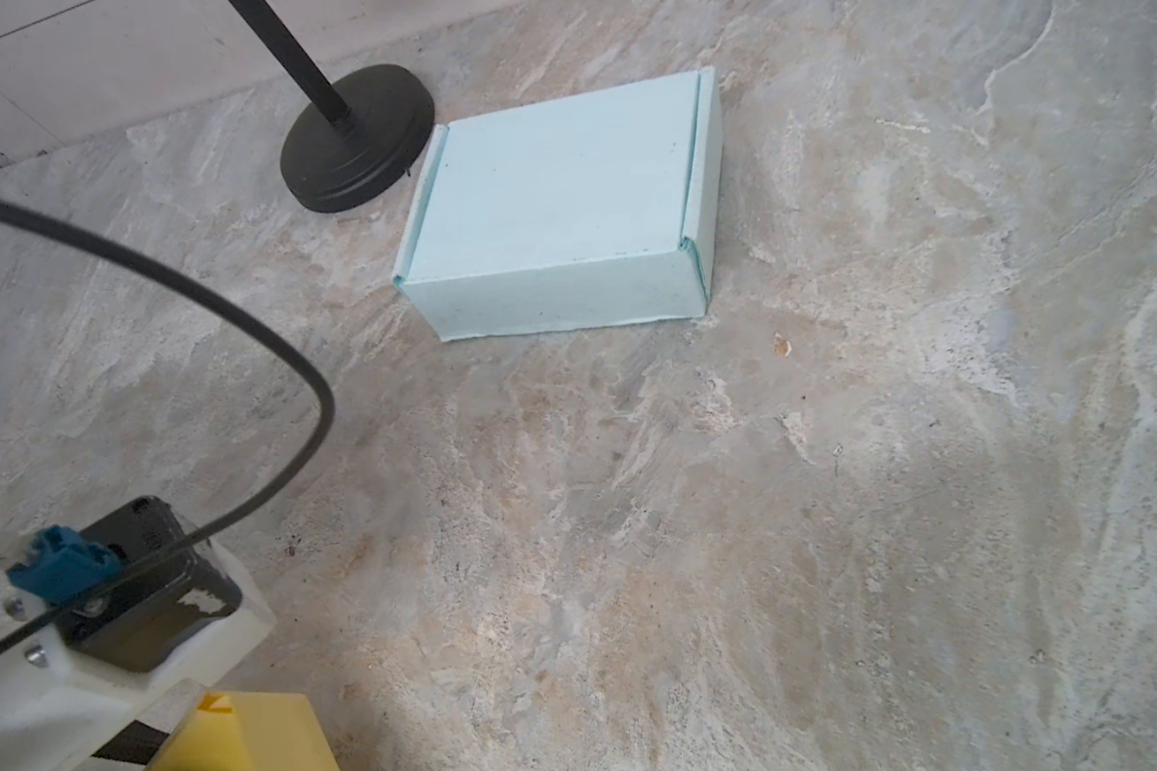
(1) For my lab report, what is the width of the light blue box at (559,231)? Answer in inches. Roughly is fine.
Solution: 4 inches
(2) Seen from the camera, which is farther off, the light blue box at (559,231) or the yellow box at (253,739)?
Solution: the light blue box
